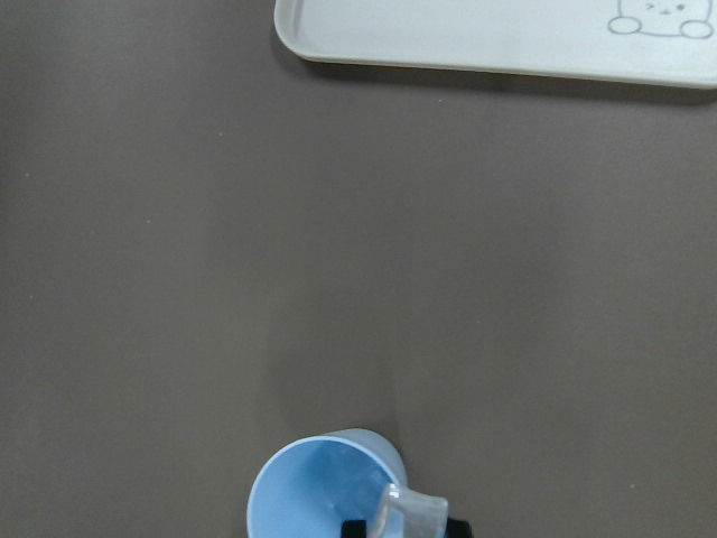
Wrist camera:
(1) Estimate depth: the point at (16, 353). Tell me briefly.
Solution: Approximately 37.0 centimeters.
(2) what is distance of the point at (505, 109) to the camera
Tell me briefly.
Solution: 33.2 centimeters from the camera.
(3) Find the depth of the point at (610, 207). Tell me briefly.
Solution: Roughly 31.2 centimeters from the viewpoint.
